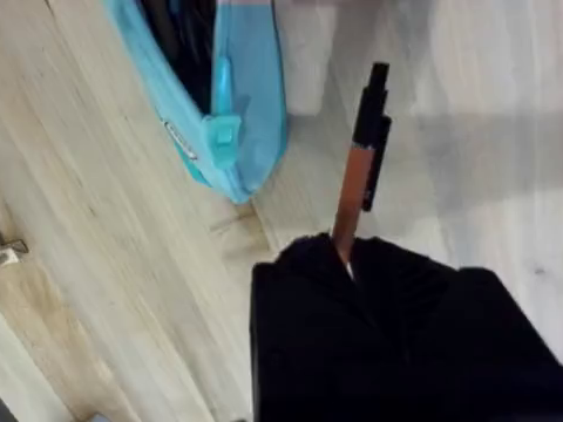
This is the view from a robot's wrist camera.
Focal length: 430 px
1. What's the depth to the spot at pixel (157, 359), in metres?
roughly 0.446 metres
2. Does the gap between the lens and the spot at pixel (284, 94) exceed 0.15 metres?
yep
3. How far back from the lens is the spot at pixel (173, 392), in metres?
roughly 0.464 metres
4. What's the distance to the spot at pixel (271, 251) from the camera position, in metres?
roughly 0.373 metres
